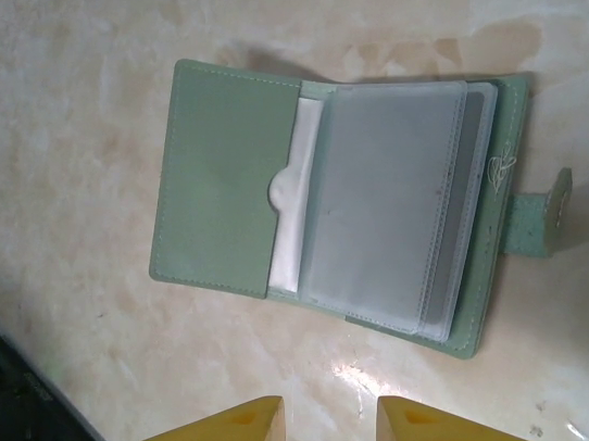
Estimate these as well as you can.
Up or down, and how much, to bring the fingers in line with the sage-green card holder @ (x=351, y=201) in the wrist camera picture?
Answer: Up: 13 mm.
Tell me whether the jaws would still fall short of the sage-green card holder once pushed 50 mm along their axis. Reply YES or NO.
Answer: YES.
